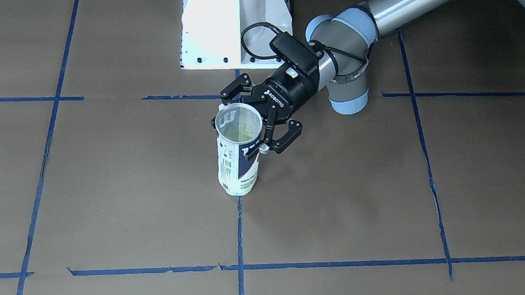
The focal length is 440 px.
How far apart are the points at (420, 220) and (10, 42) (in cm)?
99.9
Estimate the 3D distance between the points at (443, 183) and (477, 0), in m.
0.57
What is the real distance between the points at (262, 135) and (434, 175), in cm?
41.5
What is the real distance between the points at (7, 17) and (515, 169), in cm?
122.2
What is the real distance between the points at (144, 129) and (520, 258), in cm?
80.9
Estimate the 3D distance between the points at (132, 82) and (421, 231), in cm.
70.9
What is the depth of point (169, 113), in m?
0.97
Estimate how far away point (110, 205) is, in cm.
87.6
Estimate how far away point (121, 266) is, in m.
0.82
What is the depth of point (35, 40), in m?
1.03
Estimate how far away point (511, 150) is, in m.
0.97
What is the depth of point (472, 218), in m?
0.90
